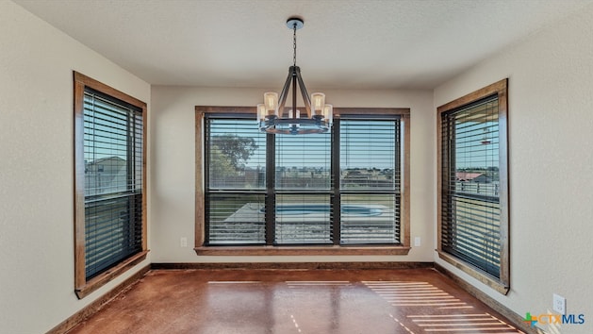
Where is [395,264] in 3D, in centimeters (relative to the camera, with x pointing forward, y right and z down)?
(388, 135, 134)

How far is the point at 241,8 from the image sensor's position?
1.95m

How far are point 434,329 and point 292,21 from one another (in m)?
2.72

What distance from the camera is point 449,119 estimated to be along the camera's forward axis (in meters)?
3.63

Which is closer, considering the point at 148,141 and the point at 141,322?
the point at 141,322

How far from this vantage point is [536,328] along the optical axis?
2.28m

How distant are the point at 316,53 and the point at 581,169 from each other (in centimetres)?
220

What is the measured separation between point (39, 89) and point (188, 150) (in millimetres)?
1742

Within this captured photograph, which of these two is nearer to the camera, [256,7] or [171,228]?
[256,7]

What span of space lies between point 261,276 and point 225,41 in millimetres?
2669

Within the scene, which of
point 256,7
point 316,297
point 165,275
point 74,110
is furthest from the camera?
point 165,275

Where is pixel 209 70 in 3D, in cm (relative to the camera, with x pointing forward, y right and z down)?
(315, -97, -108)

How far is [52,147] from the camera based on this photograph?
2237 millimetres

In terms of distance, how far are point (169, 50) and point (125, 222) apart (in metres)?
2.05

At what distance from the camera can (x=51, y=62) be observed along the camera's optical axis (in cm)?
223

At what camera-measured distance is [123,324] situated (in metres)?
2.45

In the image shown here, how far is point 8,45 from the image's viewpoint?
6.23 ft

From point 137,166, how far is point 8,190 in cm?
162

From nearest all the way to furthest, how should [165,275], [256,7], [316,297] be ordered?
[256,7], [316,297], [165,275]

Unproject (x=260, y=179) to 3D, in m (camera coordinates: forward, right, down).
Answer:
(3.89, -0.49, 0.18)

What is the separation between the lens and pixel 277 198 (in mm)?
3894

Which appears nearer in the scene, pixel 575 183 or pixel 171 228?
pixel 575 183

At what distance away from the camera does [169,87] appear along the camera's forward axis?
3762mm
